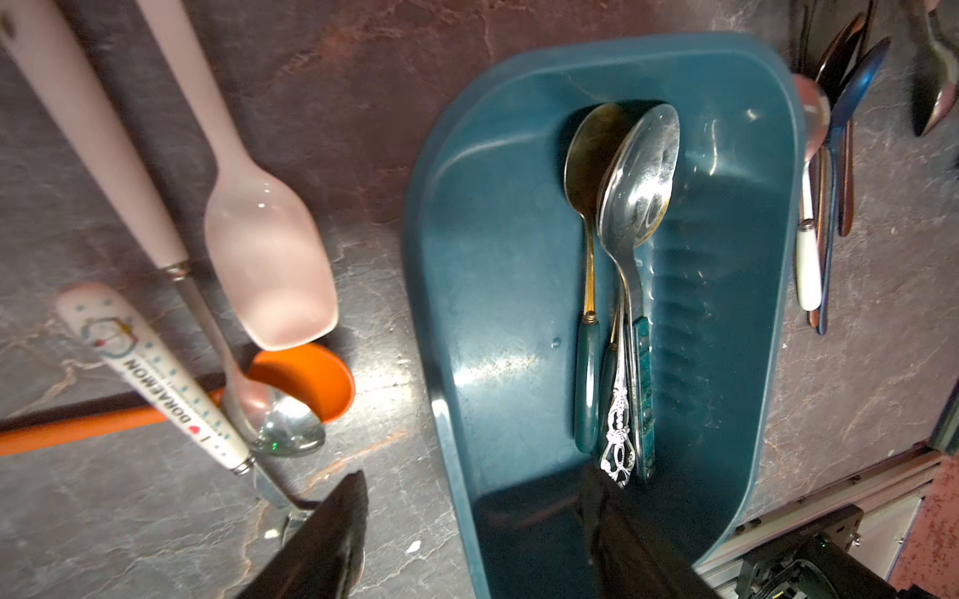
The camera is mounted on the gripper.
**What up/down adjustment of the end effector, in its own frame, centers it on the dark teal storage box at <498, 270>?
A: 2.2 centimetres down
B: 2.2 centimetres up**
B

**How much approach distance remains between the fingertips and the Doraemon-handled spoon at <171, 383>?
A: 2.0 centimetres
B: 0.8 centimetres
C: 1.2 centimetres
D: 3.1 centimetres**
D

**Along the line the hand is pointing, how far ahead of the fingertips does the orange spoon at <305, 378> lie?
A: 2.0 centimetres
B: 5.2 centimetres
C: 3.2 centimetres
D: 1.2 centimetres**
B

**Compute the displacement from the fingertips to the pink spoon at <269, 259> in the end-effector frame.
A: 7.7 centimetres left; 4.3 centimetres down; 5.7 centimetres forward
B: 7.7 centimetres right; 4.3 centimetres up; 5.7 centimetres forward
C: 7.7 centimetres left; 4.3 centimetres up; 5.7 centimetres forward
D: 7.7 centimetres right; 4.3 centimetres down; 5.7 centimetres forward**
C

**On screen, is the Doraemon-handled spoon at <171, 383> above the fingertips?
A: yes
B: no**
A

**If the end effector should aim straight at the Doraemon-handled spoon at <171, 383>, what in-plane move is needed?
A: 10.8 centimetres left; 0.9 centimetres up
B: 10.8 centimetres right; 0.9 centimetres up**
A

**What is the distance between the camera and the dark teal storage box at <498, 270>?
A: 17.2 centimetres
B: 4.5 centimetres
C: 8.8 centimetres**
A

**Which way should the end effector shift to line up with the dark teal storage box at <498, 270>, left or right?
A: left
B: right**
B

